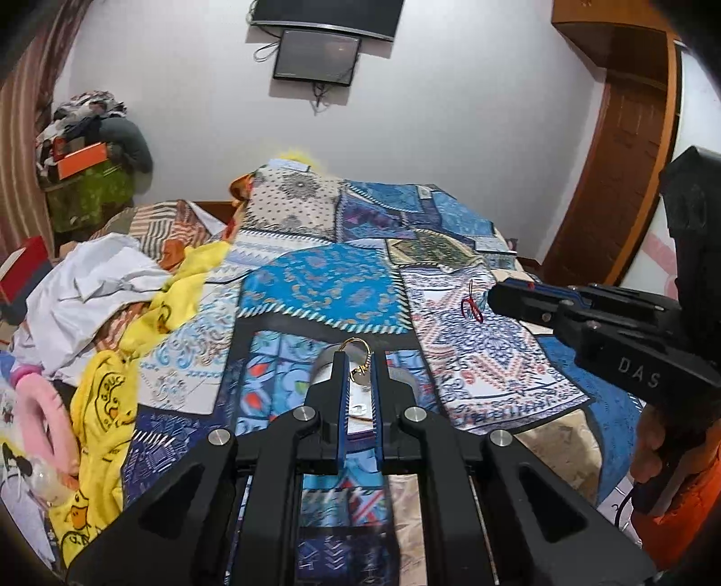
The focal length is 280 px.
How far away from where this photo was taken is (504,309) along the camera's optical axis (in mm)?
136

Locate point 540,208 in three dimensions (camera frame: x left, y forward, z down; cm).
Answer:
(-143.7, 182.1, -66.4)

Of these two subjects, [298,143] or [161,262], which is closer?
[161,262]

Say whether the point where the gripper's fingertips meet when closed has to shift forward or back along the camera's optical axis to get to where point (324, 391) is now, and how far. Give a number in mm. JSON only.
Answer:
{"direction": "back", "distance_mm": 35}

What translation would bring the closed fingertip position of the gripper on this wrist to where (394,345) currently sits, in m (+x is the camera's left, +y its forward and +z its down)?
(-0.039, 0.194, 0.031)

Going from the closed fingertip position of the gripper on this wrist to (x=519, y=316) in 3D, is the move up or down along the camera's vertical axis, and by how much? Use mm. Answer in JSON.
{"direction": "up", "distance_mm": 21}

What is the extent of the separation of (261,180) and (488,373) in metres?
0.642

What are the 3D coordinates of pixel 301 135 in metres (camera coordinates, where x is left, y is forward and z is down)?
(0.318, 1.291, -0.828)

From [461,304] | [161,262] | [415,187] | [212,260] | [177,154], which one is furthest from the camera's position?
[177,154]

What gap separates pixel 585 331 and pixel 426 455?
0.077 meters

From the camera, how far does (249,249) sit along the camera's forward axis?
551 millimetres

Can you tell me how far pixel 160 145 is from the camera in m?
1.096

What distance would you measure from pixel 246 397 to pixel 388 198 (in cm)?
77.0

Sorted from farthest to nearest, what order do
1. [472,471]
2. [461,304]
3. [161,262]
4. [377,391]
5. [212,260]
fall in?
[161,262] > [212,260] > [461,304] > [377,391] > [472,471]

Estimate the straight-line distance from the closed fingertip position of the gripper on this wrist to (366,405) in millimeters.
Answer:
111

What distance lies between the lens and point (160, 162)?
1.154 m

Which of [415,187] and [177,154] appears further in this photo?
[177,154]

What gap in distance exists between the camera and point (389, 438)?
0.242 ft

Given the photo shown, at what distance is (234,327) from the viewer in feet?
0.982

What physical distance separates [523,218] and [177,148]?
242.5cm

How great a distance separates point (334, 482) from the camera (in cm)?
17.6

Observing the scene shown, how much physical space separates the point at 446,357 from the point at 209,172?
61.51 inches

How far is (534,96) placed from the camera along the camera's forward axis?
1.247 meters

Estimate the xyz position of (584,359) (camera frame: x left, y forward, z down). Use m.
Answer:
(-0.088, 0.080, 0.027)

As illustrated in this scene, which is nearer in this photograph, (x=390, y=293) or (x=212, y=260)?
(x=390, y=293)

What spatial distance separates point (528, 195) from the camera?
68.33 inches

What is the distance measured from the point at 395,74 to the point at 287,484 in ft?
5.359
